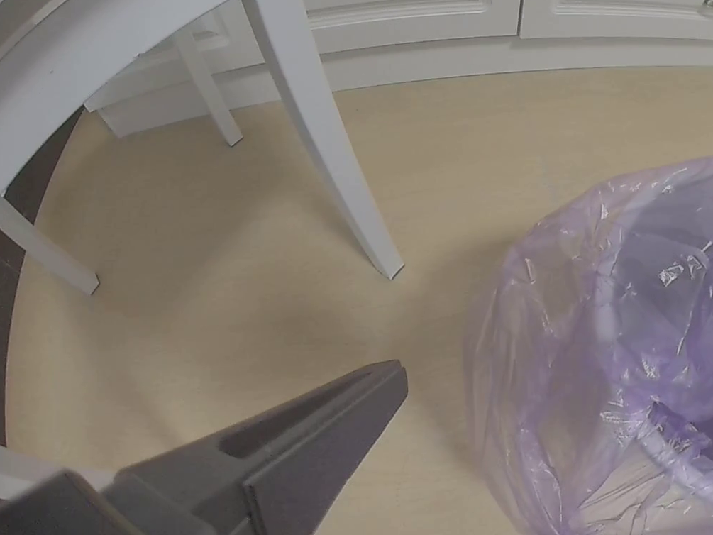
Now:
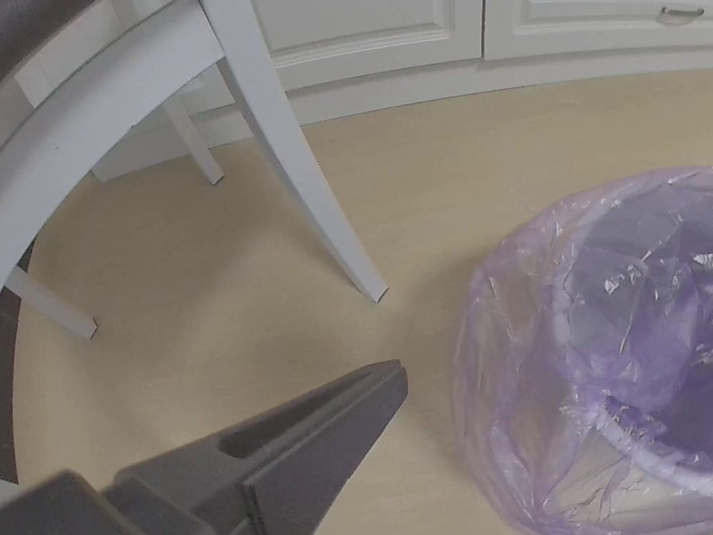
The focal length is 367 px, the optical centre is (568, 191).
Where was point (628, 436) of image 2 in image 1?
[671, 448]
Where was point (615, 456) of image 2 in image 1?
[654, 469]
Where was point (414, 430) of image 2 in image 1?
[419, 417]
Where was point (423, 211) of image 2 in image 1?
[446, 188]
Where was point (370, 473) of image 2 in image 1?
[371, 459]
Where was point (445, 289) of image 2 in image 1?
[465, 271]
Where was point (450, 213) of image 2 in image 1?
[474, 193]
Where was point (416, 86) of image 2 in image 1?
[447, 60]
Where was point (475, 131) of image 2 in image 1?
[505, 111]
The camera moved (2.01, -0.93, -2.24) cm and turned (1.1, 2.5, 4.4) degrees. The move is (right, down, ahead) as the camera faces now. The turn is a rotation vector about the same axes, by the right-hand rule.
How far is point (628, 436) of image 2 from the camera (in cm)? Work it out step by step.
Same point in image 1: (671, 448)
Lens distortion: too large to triangulate
Depth ≈ 17.1 cm
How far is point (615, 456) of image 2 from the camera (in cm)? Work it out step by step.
Same point in image 1: (654, 469)
Lens distortion: too large to triangulate
Depth ≈ 16.6 cm
